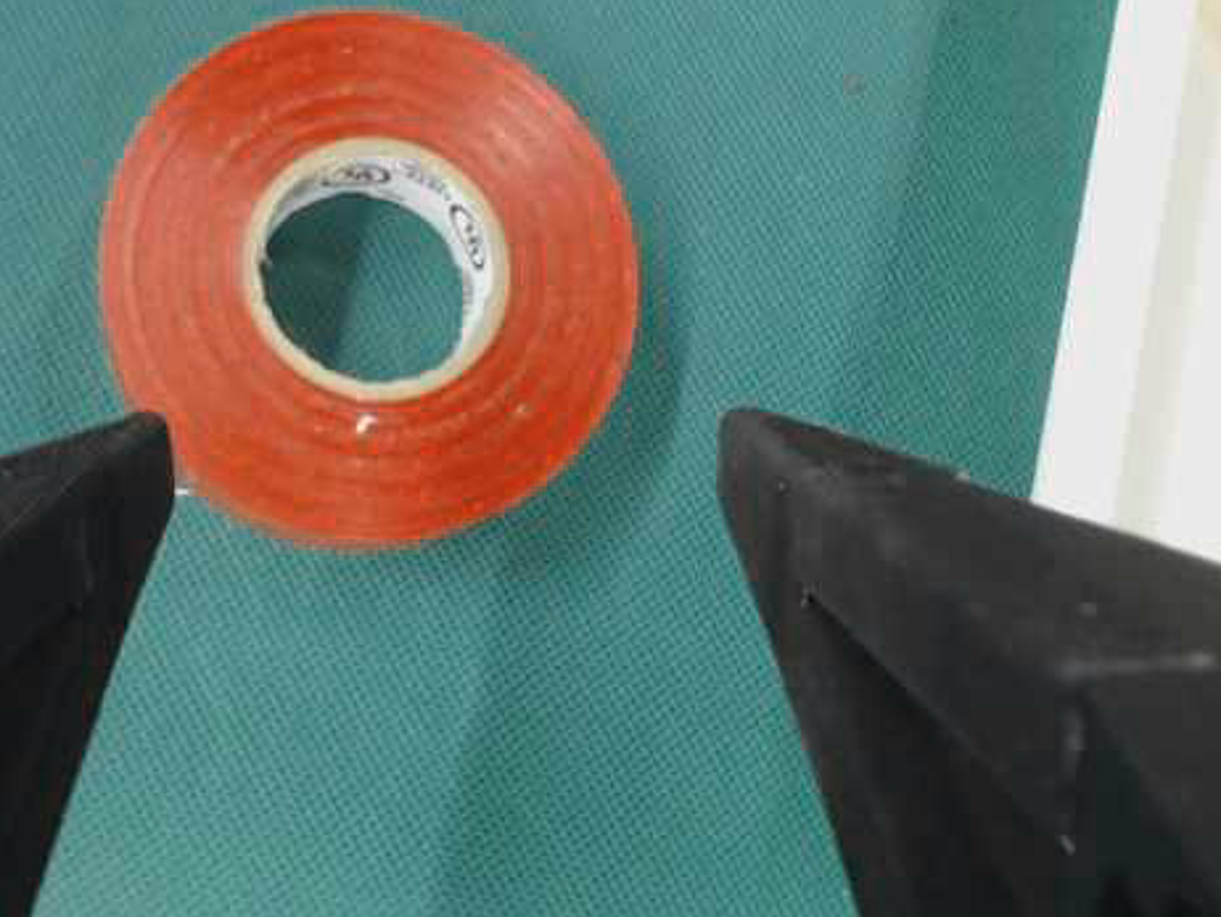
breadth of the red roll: 7 cm
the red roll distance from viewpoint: 24 cm
